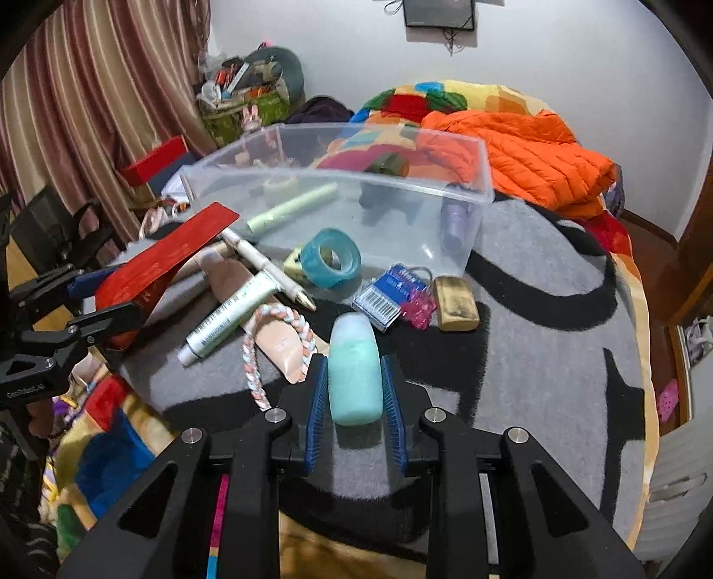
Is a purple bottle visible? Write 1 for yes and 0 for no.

1

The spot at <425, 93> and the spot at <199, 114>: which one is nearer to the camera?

The spot at <425, 93> is closer.

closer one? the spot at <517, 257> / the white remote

This photo doesn't show any white remote.

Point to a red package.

<165, 258>

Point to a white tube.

<232, 312>

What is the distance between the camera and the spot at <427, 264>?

186 mm.

